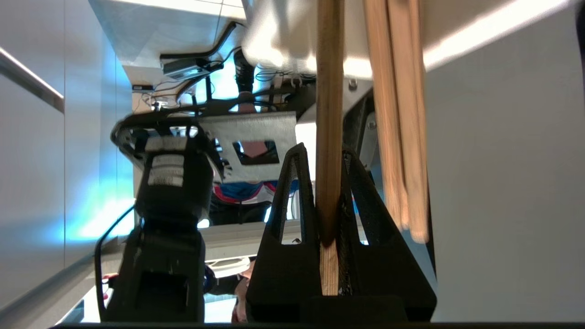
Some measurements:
Point (238, 129) — depth?
Answer: 34.0 centimeters
State how much farther from the camera point (189, 29) is than point (174, 157).
Answer: 75.7 centimeters
How far is point (128, 30) from point (238, 129)?
Answer: 103.8 centimeters
Of the two, point (34, 231) and point (254, 129), which is closest to the camera?
Answer: Point (254, 129)
